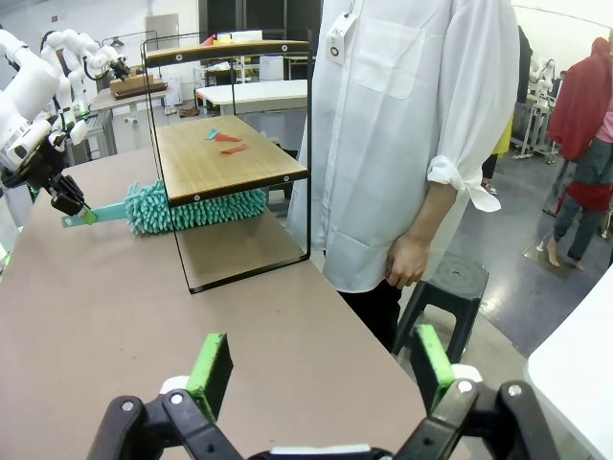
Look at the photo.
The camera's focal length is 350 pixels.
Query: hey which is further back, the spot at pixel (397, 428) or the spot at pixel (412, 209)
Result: spot at pixel (412, 209)
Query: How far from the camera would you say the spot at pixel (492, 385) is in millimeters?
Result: 1213
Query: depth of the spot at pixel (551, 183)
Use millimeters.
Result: 3023
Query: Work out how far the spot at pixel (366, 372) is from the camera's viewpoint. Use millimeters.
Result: 399
